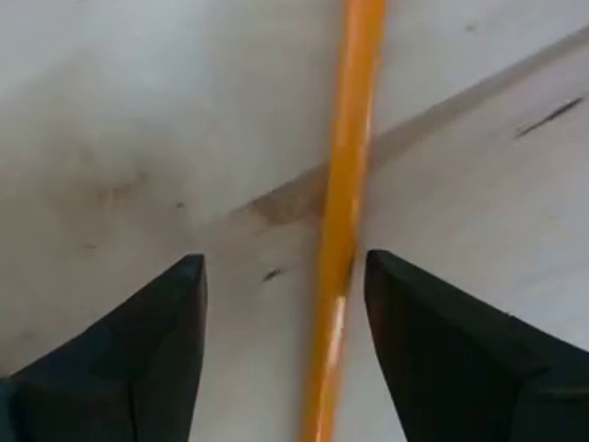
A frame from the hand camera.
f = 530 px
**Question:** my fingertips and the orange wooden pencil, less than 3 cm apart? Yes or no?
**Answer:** no

